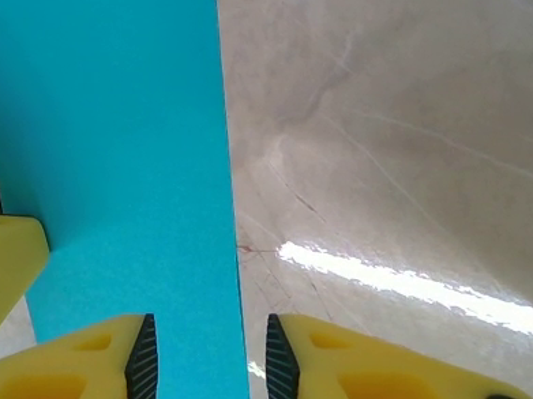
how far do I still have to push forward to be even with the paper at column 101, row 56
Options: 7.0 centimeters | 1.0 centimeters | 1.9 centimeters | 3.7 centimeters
7.0 centimeters

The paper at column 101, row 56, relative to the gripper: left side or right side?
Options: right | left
left

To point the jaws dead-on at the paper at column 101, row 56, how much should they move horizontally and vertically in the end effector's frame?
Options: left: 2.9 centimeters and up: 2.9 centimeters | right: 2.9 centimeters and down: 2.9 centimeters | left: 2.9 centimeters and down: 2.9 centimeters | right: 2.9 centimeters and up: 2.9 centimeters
left: 2.9 centimeters and up: 2.9 centimeters

